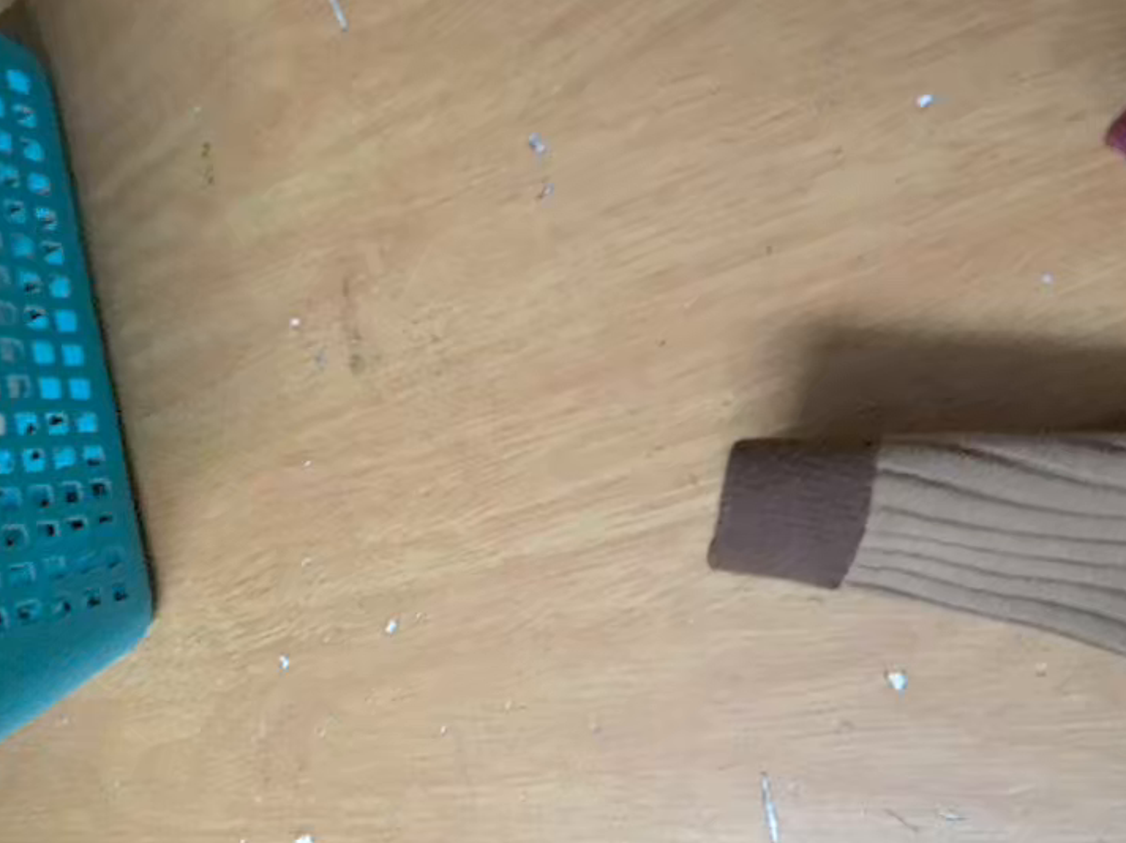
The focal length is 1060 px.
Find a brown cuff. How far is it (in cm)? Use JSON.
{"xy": [795, 501], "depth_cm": 21.1}
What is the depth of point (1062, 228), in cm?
21.0
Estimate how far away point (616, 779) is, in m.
0.28
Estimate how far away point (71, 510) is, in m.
0.33
